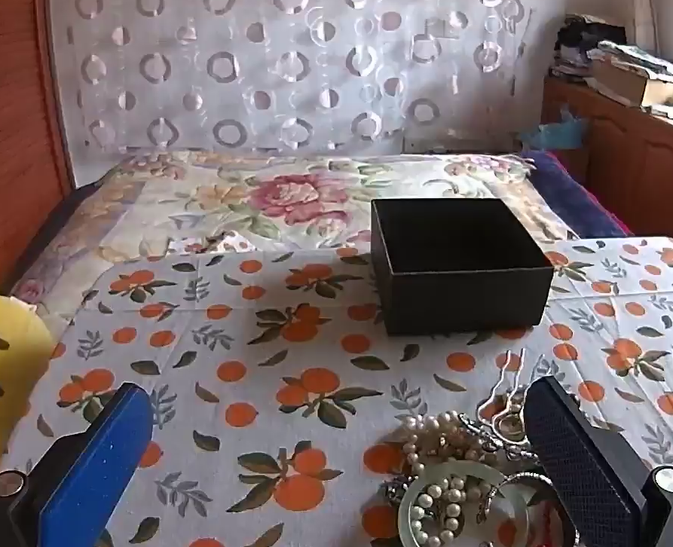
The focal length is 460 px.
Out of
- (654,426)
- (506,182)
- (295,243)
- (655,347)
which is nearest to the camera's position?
(654,426)

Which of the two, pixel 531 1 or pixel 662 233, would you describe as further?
pixel 531 1

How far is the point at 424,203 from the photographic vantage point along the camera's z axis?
1.387 feet

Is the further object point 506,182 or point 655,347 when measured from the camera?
point 506,182

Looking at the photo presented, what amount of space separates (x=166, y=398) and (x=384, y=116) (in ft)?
6.763

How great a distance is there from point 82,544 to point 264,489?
0.186m

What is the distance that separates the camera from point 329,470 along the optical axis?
0.250 meters

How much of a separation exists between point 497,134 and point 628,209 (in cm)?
82.4

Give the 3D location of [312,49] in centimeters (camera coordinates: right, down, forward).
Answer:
(-11.1, -102.0, 194.0)

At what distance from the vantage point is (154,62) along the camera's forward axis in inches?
73.95

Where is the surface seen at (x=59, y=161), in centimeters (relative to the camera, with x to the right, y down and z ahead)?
(-81.2, -32.0, 115.8)

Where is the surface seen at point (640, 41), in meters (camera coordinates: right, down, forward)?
(1.432, -1.074, 1.625)

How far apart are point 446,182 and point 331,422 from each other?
114.4cm

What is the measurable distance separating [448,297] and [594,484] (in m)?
0.261

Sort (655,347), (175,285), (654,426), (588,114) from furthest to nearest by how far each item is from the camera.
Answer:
(588,114) → (175,285) → (655,347) → (654,426)

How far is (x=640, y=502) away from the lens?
59mm

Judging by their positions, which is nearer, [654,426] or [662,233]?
[654,426]

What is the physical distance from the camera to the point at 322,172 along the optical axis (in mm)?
1365

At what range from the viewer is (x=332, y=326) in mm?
361

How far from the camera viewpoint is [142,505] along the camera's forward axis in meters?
0.223

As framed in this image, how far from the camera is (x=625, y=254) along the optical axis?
0.445m

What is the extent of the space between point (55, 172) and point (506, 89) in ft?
6.565

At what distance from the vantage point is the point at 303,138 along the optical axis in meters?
2.161
